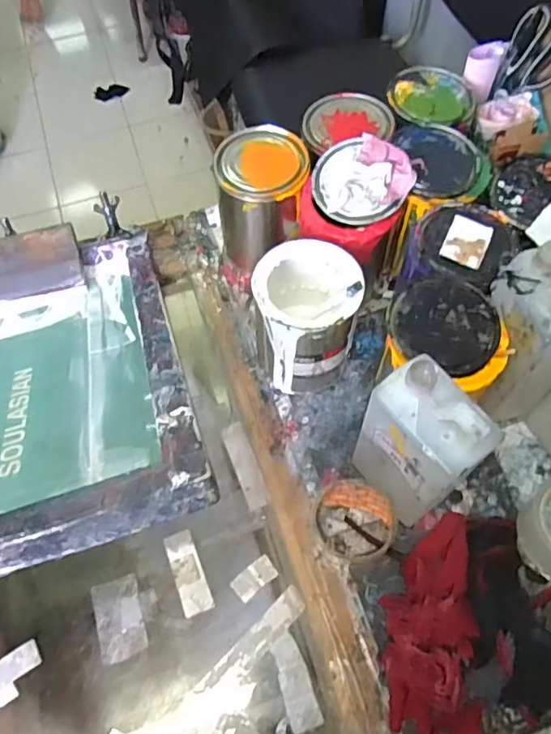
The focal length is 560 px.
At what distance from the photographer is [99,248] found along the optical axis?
700mm

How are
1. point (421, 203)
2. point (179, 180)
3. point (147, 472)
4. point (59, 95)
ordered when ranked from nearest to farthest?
point (147, 472), point (421, 203), point (179, 180), point (59, 95)

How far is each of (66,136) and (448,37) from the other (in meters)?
1.361

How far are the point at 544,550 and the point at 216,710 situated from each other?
0.351 m

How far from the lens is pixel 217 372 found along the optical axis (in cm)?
68.4

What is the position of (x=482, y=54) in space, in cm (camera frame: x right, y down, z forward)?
(24.8, -37.4, 67.3)

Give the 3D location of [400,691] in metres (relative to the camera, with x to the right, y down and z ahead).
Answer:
(0.113, 0.292, 0.506)

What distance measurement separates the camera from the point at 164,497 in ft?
1.228

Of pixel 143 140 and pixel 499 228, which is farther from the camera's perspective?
pixel 143 140

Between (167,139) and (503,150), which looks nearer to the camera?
(503,150)

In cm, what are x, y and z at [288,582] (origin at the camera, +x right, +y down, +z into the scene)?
(1.3, 21.9, 57.2)

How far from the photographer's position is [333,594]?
1.847 feet

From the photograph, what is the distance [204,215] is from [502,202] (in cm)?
39.2

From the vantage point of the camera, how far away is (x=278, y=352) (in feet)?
1.949

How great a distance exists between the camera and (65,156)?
189.6cm

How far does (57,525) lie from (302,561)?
0.290 m

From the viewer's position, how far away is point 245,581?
574mm

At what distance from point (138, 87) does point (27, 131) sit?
42.4 cm

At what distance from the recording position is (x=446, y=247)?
0.569m

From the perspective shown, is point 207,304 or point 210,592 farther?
point 207,304

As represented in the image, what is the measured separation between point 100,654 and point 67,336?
32.0 cm

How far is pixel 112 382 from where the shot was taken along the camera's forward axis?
525mm

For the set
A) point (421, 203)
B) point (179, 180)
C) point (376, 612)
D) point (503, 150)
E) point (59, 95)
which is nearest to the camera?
point (376, 612)
